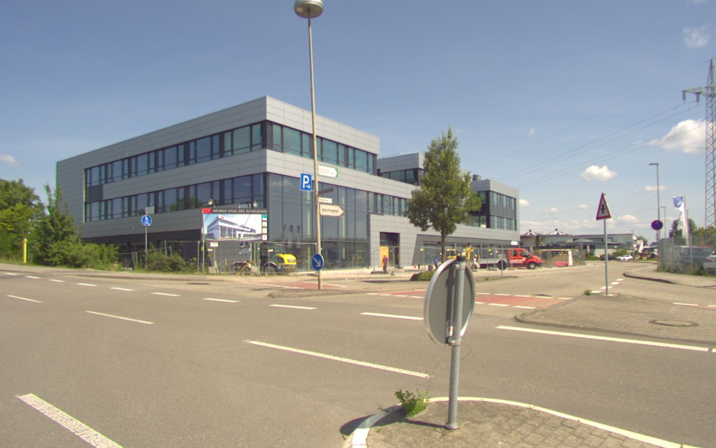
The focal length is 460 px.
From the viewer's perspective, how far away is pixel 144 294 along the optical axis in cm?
1565

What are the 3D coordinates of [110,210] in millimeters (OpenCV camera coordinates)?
(-29535, -1535, 53888)

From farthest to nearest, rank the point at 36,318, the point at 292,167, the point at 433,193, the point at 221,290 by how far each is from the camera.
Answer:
the point at 292,167 → the point at 433,193 → the point at 221,290 → the point at 36,318

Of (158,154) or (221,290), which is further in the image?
(158,154)

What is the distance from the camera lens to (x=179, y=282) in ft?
74.7

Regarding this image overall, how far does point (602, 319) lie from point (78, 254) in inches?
1095

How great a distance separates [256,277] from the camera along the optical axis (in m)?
26.2

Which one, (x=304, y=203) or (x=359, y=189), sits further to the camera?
(x=359, y=189)

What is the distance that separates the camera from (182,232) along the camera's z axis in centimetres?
4485

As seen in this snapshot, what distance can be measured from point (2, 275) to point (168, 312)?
21322 millimetres

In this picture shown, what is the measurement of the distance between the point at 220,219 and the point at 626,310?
2261 centimetres

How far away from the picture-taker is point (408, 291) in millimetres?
17208

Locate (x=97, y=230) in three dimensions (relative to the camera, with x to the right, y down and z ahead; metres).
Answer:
(-31.92, 0.75, 55.06)

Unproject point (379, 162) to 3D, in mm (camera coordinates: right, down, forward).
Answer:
(2986, -8318, 64529)

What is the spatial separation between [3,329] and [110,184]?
51914 mm

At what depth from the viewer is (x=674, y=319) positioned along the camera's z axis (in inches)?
349

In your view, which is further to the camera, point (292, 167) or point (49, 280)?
point (292, 167)

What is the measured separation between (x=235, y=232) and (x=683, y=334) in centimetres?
2398

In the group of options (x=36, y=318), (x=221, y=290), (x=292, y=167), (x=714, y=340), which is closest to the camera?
(x=714, y=340)

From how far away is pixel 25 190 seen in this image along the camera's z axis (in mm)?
40850

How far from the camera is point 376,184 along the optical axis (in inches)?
2074

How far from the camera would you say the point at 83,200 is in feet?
189

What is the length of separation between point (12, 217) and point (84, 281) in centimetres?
2241
